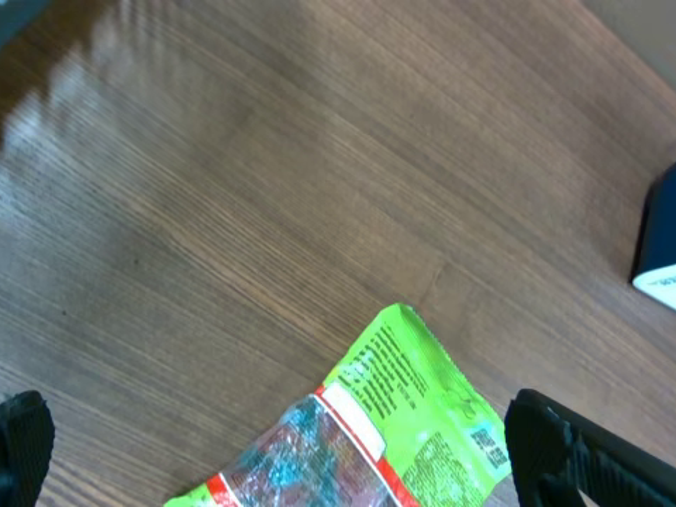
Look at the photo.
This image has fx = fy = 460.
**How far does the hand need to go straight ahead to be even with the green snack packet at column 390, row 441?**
about 115 millimeters

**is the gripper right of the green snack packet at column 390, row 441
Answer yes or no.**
no

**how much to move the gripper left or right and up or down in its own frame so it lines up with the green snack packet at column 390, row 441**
right 63 millimeters / down 136 millimeters

